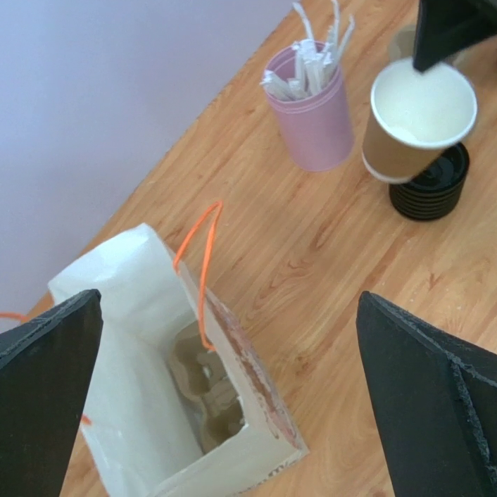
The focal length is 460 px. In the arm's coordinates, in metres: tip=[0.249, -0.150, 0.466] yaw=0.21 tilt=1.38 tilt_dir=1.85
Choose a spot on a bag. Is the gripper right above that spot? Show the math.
Bag: at (141, 429)
Spot straight below the gripper: (371, 442)
Error right in the picture: about -0.195 m
Error up in the picture: about 0.001 m
Picture right, in the arm's axes = (cos(yaw), sin(yaw)) = (cos(0.21), sin(0.21)) = (0.978, 0.208)
Picture up, in the arm's axes = (-sin(yaw), cos(yaw)) = (-0.208, 0.978)
Move = error right * picture right + error up * picture up = -0.195 * (0.978, 0.208) + 0.001 * (-0.208, 0.978) = (-0.191, -0.040) m
Target = tip + move = (0.249, -0.150) + (-0.191, -0.040) = (0.058, -0.190) m
Distance to move = sqrt((-0.191)^2 + (-0.040)^2) = 0.195 m
Lined up (within 0.02 m)? 0.195 >= 0.02, so no
